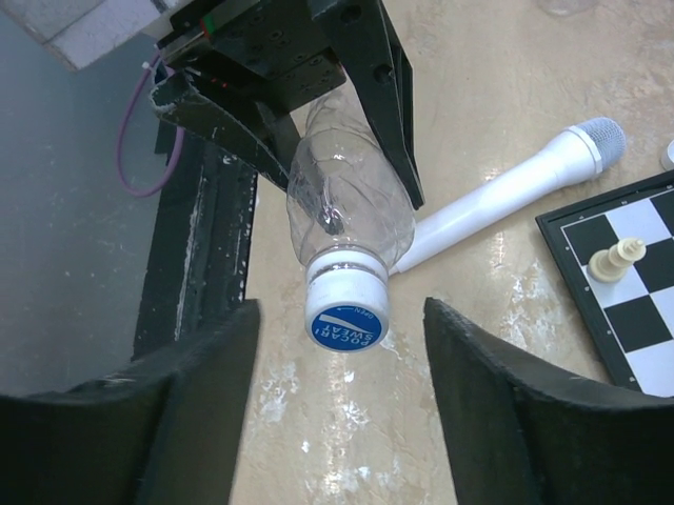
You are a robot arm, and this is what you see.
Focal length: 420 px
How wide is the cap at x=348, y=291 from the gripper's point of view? 2.7 cm.
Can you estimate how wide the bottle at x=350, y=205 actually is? 5.6 cm.
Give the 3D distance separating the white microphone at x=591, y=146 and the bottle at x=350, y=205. 25.7 cm.
